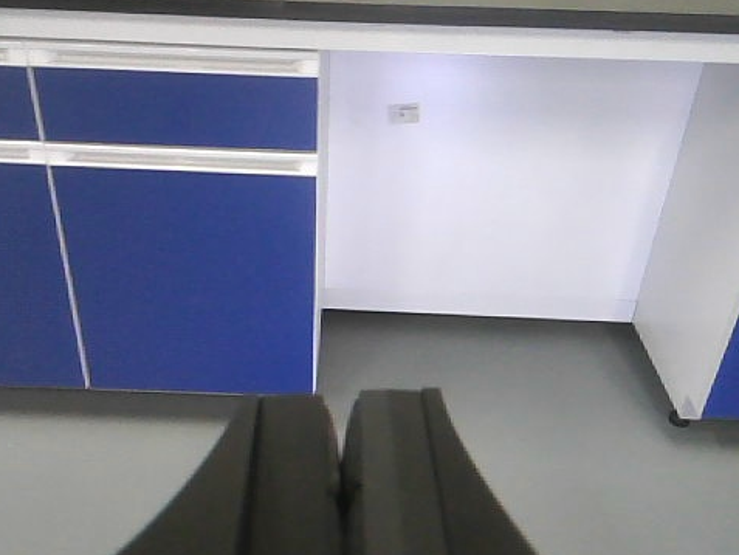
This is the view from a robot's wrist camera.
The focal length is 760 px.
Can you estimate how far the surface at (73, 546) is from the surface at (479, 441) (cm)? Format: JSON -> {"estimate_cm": 66.8}
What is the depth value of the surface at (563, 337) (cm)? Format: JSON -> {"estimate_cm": 160.6}
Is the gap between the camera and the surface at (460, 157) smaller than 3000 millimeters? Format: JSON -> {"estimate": true}
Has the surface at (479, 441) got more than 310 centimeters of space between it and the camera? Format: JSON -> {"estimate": false}
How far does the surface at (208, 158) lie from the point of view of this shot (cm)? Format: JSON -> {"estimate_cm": 107.6}
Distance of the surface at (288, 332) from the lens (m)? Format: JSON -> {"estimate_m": 1.229}
